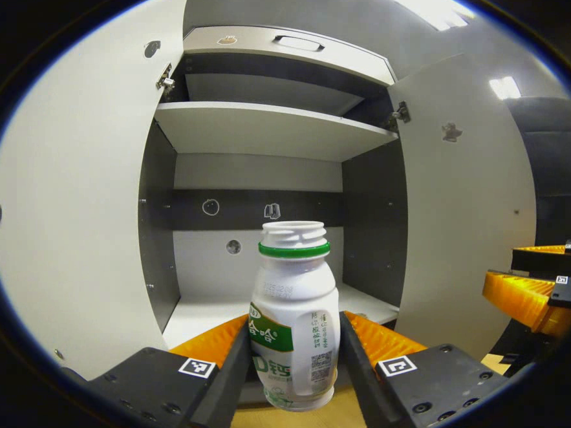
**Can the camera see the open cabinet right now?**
yes

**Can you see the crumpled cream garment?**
no

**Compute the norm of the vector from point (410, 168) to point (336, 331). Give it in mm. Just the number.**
391

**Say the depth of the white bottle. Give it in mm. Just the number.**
92

